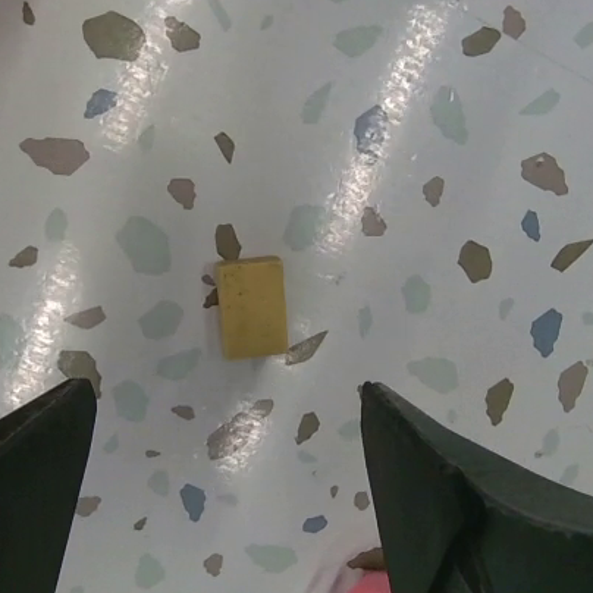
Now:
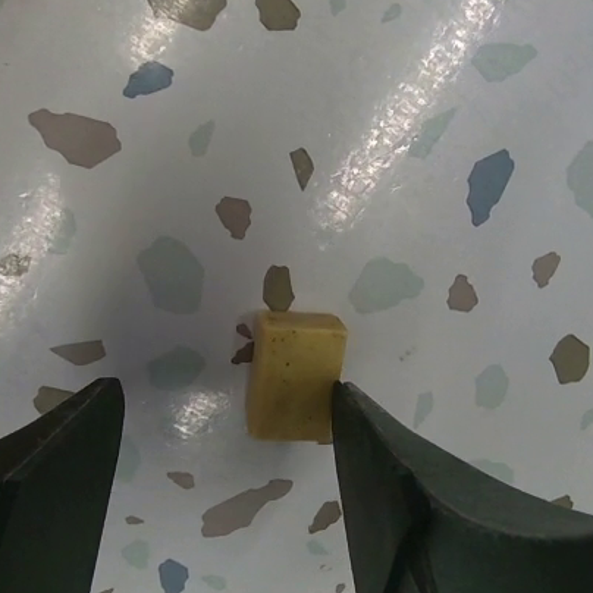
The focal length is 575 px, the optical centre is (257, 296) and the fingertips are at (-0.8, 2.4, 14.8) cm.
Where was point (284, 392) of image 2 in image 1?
[242, 318]
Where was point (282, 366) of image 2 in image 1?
[236, 296]
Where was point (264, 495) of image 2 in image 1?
[253, 416]
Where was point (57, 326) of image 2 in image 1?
[66, 300]
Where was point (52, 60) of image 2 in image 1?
[30, 102]
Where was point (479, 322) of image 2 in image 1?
[392, 242]
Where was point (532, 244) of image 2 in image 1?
[417, 173]
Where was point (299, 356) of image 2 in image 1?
[249, 288]
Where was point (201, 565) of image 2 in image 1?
[214, 486]
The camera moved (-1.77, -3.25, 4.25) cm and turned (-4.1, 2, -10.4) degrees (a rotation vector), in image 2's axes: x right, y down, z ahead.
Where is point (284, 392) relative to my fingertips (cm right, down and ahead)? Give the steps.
In image 1: (242, 318)
Lens distortion: small
Corrected for the turn = (242, 318) rotated by (4.1, -2, 10.4) degrees = (222, 272)
Shift in y = 272 − 392 = -120 px
Pixels from centre = 272 − 296 = -24 px
Depth = (focal length × move down − pixels from centre × move ahead) / shift = (575 × (-3.25) − (-24) × 4.25) / (-120) = (-1868.75 − (-102)) / (-120) = -1766.75 / (-120) = 14.7 cm
Right of the camera = (x − centre x) × depth / focal length = (284 − 257) × 14.7 / 575 = 0.7 cm
Down from the camera = (y − centre y) × depth / focal length = (392 − 296) × 14.7 / 575 = 2.5 cm
From the fingertips = (right, down, depth) − fingertips = (0.7, 2.5, 14.7) − (-0.8, 2.4, 14.8) = (1.5, 0.1, -0.1) cm
Between the fingers? yes
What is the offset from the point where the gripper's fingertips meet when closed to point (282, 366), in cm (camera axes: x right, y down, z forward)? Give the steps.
In image 1: (236, 296)
Lens distortion: small
Corrected for the turn = (236, 296) rotated by (4.1, -2, 10.4) degrees = (220, 249)
Shift in y = 249 − 366 = -117 px
Pixels from centre = 249 − 296 = -47 px
Depth = (focal length × move down − pixels from centre × move ahead) / shift = (575 × (-3.25) − (-47) × 4.25) / (-117) = (-1868.75 − (-199.75)) / (-117) = -1669 / (-117) = 14.3 cm
Right of the camera = (x − centre x) × depth / focal length = (282 − 257) × 14.3 / 575 = 0.6 cm
Down from the camera = (y − centre y) × depth / focal length = (366 − 296) × 14.3 / 575 = 1.7 cm
From the fingertips = (right, down, depth) − fingertips = (0.6, 1.7, 14.3) − (-0.8, 2.4, 14.8) = (1.4, -0.7, -0.5) cm
Between the fingers? yes
